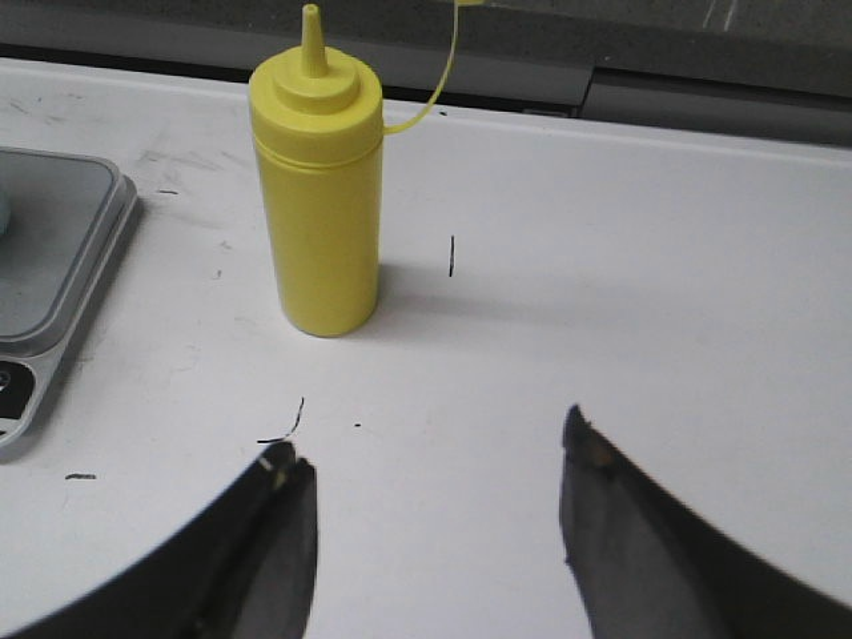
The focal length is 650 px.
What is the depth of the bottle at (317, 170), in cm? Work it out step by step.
Physical span ≈ 5.8 cm
Edge pixels: (259, 173), (380, 167)
Span in the image = √((380 - 259)² + (173 - 167)²) = 121 px
Depth = focal length × physical span / span in the image = 650 × 5.8 / 121 = 31.2 cm
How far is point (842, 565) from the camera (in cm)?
35.7
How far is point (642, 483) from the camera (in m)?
0.09
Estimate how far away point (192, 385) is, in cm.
38.7
